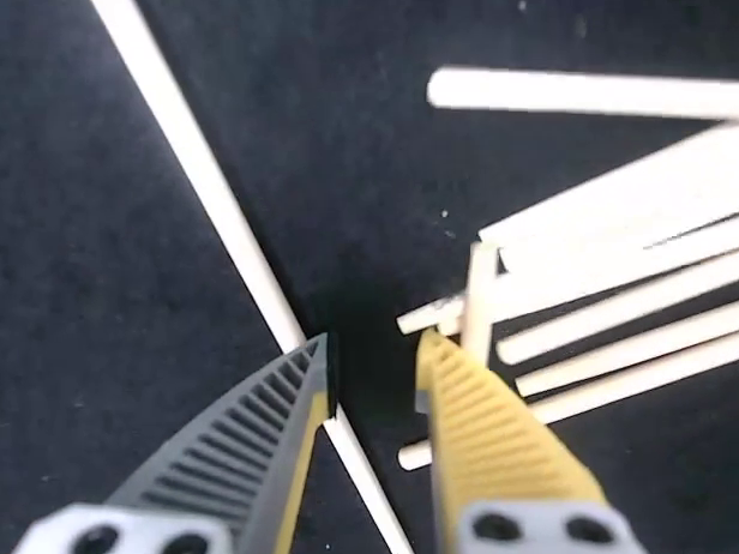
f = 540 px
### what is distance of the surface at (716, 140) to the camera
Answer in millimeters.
98 millimeters.

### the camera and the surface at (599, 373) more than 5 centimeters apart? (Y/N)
Y.

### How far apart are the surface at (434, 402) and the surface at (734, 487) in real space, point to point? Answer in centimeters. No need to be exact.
10 centimeters.

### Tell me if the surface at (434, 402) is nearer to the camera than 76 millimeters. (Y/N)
N.

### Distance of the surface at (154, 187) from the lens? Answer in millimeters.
104 millimeters.

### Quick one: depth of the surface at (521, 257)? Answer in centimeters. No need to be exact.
11 centimeters.

